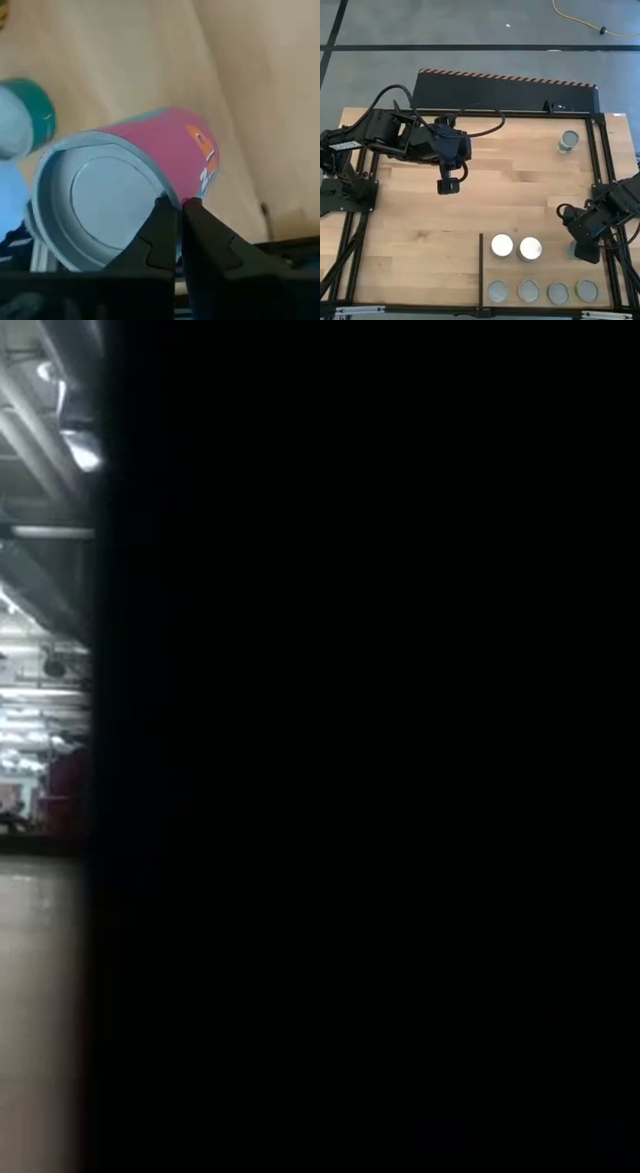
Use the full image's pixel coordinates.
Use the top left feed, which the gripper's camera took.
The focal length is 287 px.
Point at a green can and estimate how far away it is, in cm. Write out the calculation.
Location: (3, 120)
Edge pixels: (3, 80), (14, 159)
Size in the image = √((14 - 3)² + (159 - 80)²) = 80 px
Actual size ≈ 6.2 cm
Depth = focal length · actual size / size in the image = 287 · 6.2 / 80 = 22.2 cm
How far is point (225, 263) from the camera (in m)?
0.06
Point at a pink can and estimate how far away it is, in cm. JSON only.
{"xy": [154, 160], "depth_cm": 9.6}
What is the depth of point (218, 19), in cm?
22.0
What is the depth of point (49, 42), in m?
0.22
